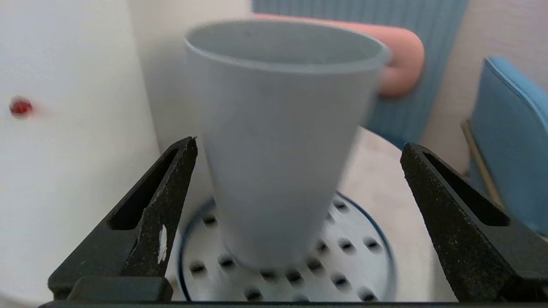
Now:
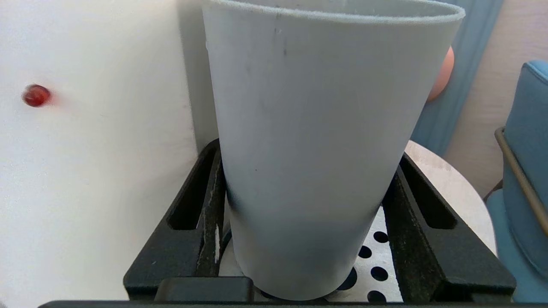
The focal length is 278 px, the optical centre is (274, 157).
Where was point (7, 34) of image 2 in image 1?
out of view
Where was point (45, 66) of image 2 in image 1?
[24, 80]
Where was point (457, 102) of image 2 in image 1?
[428, 95]
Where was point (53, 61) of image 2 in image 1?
[32, 77]
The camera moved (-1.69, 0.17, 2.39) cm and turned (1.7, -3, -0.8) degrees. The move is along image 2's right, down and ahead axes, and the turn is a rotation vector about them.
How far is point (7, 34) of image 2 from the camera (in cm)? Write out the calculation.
Match in image 1: out of view, so can't triangulate
Depth by eye ~ 8.7 cm
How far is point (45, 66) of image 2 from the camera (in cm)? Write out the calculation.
Match in image 1: (24, 80)
Lens distortion: small
With the camera's turn undone = (24, 80) rotated by (-1.7, 3, 0.8) degrees = (52, 89)
Parallax in y = 89 - 66 = 23 px
Pixels from centre = 89 - 157 = -68 px
Depth = (focal length * move down - pixels from centre * move ahead) / parallax = (278 * 0.17 - (-68) * 2.39) / 23 = (47.26 - (-162.52)) / 23 = 209.78 / 23 = 9.1 cm
